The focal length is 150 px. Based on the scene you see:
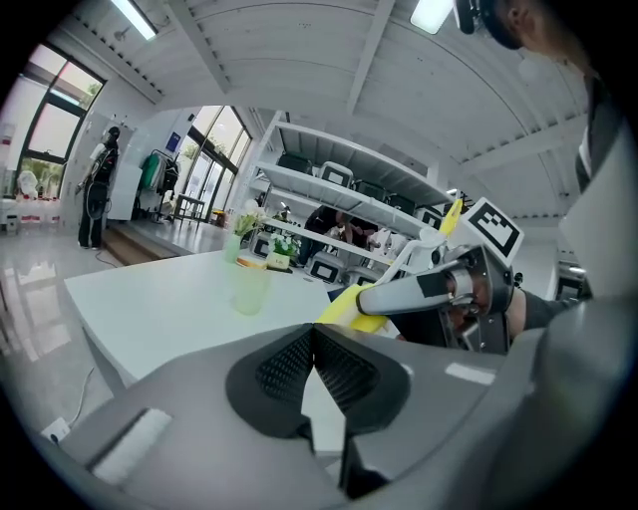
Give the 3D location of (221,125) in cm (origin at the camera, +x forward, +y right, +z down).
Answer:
(350.1, -305.4, -415.0)

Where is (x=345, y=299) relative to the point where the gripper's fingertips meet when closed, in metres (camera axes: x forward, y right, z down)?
(0.032, 0.021, -0.007)

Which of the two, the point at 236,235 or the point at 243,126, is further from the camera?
the point at 243,126

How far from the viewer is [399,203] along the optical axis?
1258mm

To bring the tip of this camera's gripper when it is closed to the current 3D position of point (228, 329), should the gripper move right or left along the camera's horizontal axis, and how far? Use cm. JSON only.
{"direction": "left", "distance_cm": 17.7}

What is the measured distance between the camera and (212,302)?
1.010ft

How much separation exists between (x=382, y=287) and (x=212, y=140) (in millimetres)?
5888

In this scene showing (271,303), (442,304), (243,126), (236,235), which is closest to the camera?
(442,304)

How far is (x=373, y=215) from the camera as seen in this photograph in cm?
152.9

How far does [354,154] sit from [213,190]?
5.140m

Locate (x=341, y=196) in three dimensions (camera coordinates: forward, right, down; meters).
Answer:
(1.302, 0.230, -0.507)

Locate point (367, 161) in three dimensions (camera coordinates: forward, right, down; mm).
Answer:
(1280, 495, -877)

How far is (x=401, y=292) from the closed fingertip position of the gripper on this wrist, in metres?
0.065

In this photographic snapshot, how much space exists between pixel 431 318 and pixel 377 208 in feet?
4.081

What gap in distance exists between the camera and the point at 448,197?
1198mm

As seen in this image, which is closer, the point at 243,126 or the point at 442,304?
the point at 442,304

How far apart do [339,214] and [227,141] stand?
5.366 meters

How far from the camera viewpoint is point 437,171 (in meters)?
1.633

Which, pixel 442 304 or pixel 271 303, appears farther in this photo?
pixel 271 303

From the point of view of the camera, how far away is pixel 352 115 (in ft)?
5.163

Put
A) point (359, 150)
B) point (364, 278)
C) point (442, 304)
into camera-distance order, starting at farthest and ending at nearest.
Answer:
point (364, 278), point (359, 150), point (442, 304)

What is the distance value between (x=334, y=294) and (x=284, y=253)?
0.332 metres

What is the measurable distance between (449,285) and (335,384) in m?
0.117

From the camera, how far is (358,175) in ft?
5.288

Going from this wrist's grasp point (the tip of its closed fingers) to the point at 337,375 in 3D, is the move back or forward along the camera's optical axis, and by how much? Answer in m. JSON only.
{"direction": "back", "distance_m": 0.030}

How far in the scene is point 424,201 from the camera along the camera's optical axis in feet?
5.016

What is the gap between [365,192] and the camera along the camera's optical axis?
1.253 meters
